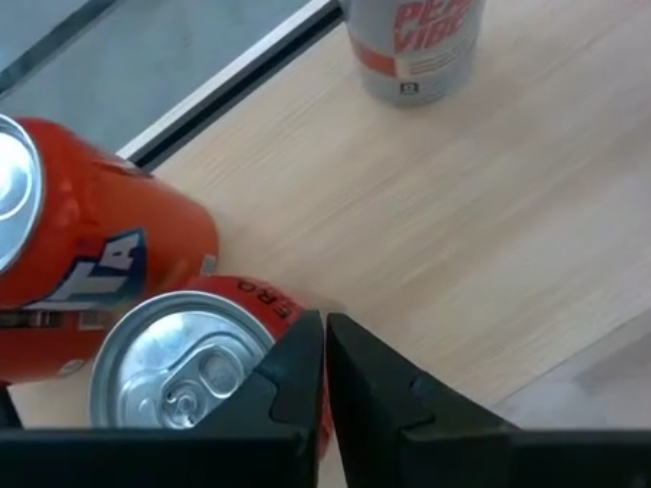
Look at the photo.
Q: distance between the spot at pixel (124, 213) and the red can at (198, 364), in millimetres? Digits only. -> 59
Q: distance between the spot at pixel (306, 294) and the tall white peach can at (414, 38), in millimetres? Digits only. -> 121
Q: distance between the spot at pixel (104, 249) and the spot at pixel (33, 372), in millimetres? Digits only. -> 98
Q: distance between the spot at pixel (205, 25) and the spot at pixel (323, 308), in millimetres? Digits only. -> 1286
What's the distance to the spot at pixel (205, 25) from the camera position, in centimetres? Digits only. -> 128.6
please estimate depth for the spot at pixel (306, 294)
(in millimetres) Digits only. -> 229
